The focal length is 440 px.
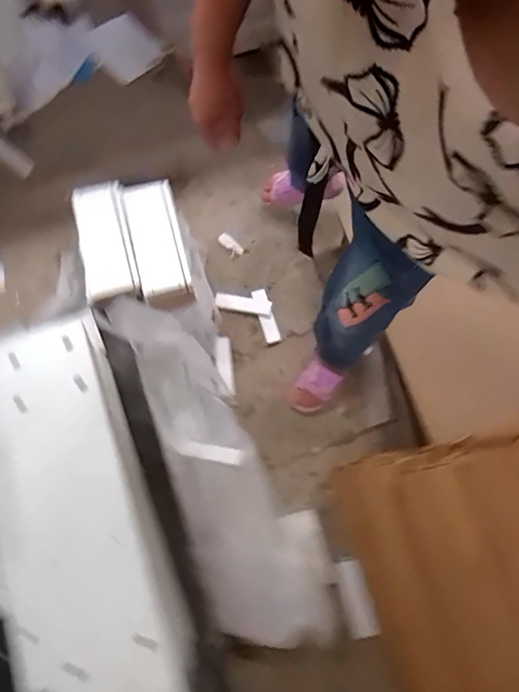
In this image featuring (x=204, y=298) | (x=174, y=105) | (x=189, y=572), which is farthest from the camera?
(x=174, y=105)

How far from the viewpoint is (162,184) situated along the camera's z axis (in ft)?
3.717

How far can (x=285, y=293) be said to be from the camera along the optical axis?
1.283 metres

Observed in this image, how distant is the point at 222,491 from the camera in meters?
1.085

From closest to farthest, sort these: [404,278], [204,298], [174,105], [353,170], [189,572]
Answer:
[353,170] < [404,278] < [189,572] < [204,298] < [174,105]

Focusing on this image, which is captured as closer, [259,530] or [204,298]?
[259,530]

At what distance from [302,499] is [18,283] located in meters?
1.056

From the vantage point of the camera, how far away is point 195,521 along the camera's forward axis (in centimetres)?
104.2

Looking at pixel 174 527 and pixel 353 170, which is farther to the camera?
pixel 174 527

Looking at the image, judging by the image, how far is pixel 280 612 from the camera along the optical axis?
0.986 meters

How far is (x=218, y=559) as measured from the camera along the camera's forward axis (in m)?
1.012

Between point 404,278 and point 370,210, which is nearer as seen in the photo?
point 370,210

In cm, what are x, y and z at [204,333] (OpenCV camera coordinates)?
(-15.2, -3.3, 120.5)

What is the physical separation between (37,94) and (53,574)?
1.503 meters

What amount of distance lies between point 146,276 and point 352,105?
0.836 meters

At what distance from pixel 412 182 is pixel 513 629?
1.464 ft

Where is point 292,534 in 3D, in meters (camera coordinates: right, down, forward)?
(0.081, 0.461, 1.058)

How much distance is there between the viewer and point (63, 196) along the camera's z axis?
142.2 centimetres

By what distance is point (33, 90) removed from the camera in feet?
4.895

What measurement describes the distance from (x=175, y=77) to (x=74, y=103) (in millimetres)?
364

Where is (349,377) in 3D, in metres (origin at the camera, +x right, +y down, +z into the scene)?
(0.245, 0.087, 1.195)

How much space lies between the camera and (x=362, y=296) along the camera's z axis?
0.742m

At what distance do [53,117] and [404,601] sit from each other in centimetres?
174.2
